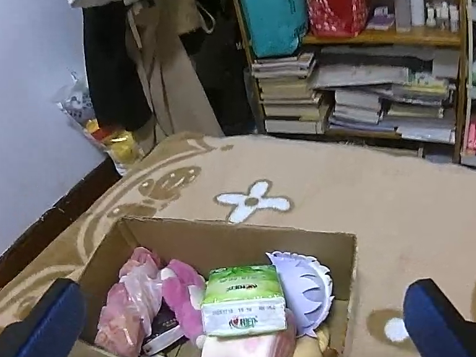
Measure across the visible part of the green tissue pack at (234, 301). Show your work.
Physical size ~ 5.3 cm
Edges: (201, 305), (284, 296)
Size in the image = sqrt((284 - 201)**2 + (305 - 296)**2) = 83 px
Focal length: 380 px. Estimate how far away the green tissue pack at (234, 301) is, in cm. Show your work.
Depth = focal length * physical size / size in the image = 380 * 5.3 / 83 = 24.3 cm
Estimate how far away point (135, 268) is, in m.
0.370
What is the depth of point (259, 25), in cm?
108.1
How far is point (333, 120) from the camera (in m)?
1.230
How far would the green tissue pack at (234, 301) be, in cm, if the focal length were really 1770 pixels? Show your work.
Depth = focal length * physical size / size in the image = 1770 * 5.3 / 83 = 113.0 cm
